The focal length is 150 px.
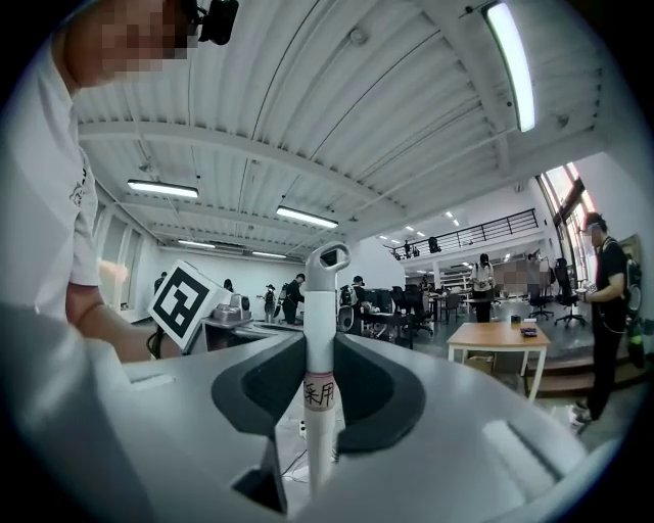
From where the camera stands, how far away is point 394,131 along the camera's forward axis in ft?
4.21

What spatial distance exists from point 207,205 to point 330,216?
8.169 feet

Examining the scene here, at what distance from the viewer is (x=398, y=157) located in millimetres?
1631

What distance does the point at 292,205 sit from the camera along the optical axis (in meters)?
2.71

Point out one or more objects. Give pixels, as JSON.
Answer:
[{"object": "broom", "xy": [319, 403]}]

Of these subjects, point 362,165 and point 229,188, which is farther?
point 229,188

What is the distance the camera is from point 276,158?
148.9 centimetres

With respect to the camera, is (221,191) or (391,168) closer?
(391,168)

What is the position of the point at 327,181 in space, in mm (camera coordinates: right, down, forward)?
(45, -950, 1845)

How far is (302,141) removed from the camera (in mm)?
1467

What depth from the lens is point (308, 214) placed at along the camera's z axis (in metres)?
2.47

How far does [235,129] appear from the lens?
1.21m

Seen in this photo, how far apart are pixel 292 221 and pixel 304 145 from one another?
192.0cm

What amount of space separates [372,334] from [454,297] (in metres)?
2.56

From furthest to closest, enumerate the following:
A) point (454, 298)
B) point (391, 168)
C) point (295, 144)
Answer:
1. point (454, 298)
2. point (391, 168)
3. point (295, 144)

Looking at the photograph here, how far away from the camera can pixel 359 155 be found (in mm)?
1658

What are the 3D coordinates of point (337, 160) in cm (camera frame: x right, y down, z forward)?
(17.3, -119.7, 175.3)

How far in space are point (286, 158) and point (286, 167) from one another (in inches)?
3.72
